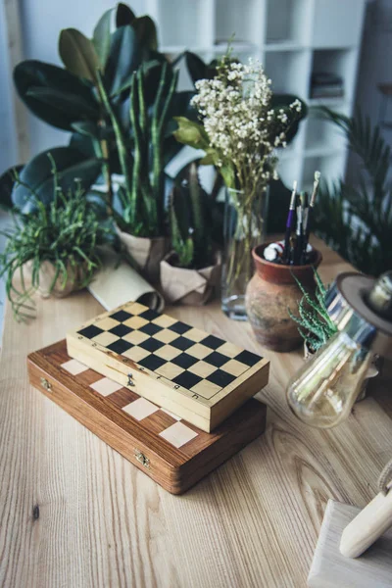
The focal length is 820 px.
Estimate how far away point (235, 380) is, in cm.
117.3
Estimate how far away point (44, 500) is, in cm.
110.8
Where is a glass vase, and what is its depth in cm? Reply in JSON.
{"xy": [240, 247], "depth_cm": 150.3}
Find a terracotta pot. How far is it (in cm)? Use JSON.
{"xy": [277, 299], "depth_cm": 134.3}
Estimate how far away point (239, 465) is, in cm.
116.6
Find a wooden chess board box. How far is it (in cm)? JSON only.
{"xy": [141, 421], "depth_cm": 116.5}
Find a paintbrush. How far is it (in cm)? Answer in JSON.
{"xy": [311, 212], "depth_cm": 132.9}
